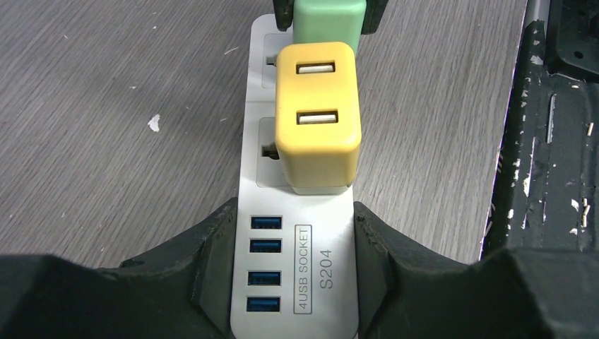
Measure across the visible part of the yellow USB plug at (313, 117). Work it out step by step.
Real span ~ 2.5 cm
Edge pixels: (275, 117), (359, 117)
Span in pixels = 359 - 275 = 84 px
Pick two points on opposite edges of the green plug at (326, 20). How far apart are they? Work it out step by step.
Real span ~ 2.5 cm
Edge pixels: (293, 15), (361, 27)
Span in pixels = sqrt((361 - 293)**2 + (27 - 15)**2) = 69 px
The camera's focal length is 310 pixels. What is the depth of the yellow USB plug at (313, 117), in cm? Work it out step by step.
Distance from the camera = focal length * real span / span in pixels = 310 * 2.5 / 84 = 9.2 cm
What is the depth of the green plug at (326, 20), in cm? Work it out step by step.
Distance from the camera = focal length * real span / span in pixels = 310 * 2.5 / 69 = 11.2 cm
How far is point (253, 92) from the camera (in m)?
0.144
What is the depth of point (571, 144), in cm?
18.8
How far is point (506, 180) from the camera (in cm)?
17.8
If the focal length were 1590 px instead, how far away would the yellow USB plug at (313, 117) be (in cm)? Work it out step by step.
Distance from the camera = focal length * real span / span in pixels = 1590 * 2.5 / 84 = 47.3 cm
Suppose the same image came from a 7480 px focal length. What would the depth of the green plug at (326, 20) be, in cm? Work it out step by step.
Distance from the camera = focal length * real span / span in pixels = 7480 * 2.5 / 69 = 271.0 cm
